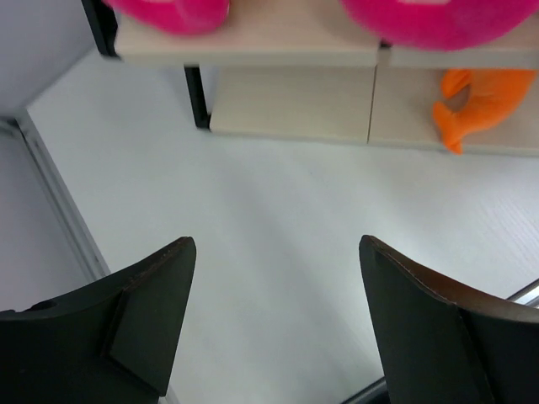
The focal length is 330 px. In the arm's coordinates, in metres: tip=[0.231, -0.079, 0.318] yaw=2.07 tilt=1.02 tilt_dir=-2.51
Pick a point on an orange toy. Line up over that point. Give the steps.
Orange toy: pixel (498, 92)
Spot straight below the gripper: (327, 245)
Error right in the image ≈ 0.201 m
Error up in the image ≈ 0.170 m
Image right, in the arm's axes = (cos(yaw), sin(yaw)) = (cos(2.07), sin(2.07)) = (-0.479, 0.878)
Image up, in the arm's axes = (-sin(yaw), cos(yaw)) = (-0.878, -0.479)
Move = error right * image right + error up * image up = 0.201 * (-0.479, 0.878) + 0.170 * (-0.878, -0.479) = (-0.246, 0.095) m
New position = tip + move = (0.231, -0.079) + (-0.246, 0.095) = (-0.015, 0.016) m
Distance to move = sqrt((-0.246)^2 + 0.095^2) = 0.264 m
Lined up before moving (within 0.02 m)? 0.264 >= 0.02, so no
